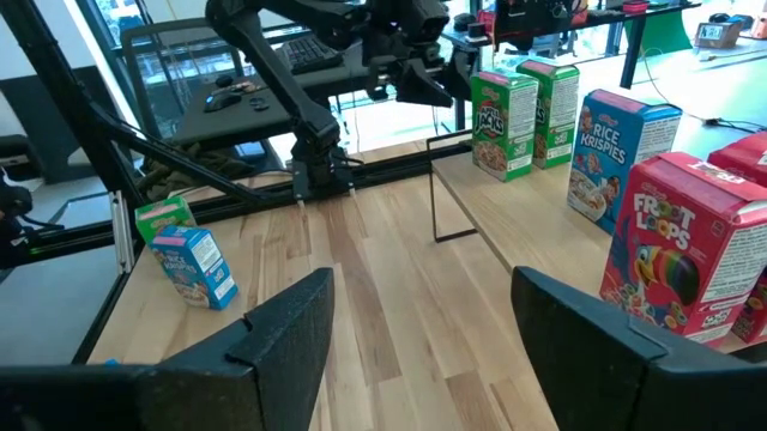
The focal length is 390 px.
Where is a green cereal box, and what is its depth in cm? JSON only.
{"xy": [505, 91], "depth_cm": 43.1}
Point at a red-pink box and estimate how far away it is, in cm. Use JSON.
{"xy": [741, 157], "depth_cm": 24.6}
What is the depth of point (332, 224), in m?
0.729
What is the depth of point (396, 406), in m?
0.419
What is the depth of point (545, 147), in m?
0.488
